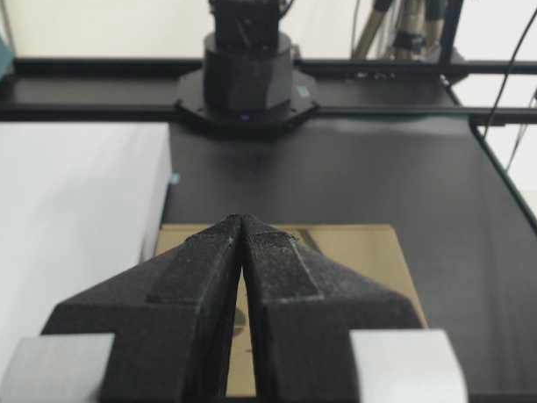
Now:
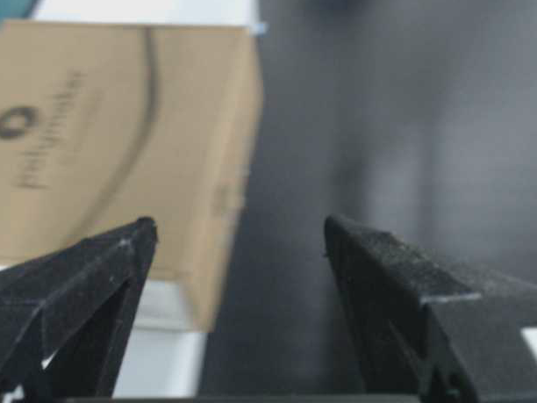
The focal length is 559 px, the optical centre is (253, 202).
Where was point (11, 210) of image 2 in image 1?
out of view
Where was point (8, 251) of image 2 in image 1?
out of view
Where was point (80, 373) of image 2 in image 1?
on the gripper
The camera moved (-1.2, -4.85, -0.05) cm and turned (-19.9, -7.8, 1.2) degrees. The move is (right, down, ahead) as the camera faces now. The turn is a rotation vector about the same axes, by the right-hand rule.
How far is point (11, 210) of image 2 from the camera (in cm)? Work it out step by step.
In image 1: out of view, so can't triangulate
Depth by eye ≈ 33.8 cm
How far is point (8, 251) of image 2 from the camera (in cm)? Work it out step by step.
In image 1: out of view, so can't triangulate
Depth by eye ≈ 32.1 cm
